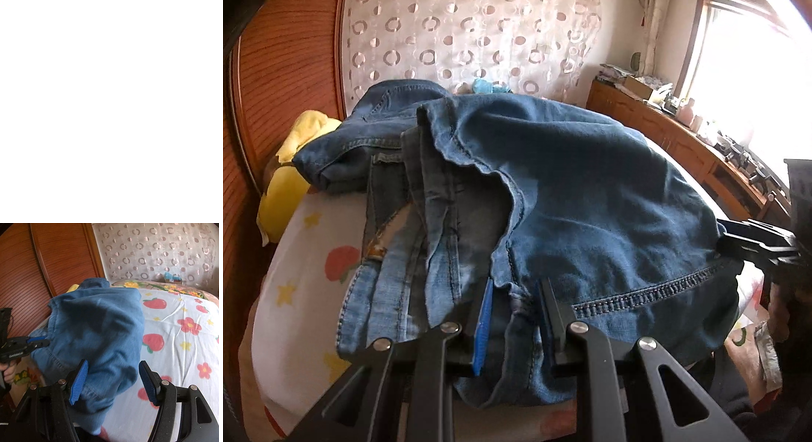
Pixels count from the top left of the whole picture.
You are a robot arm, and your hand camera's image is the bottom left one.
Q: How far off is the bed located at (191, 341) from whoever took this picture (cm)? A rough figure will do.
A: 17 cm.
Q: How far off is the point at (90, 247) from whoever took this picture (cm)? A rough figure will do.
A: 96 cm.
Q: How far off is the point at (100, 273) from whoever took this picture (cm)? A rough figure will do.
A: 127 cm.
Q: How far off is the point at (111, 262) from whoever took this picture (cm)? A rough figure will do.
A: 184 cm.
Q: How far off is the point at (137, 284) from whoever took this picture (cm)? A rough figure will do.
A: 123 cm.
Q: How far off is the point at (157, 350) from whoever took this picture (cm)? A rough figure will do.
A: 18 cm.
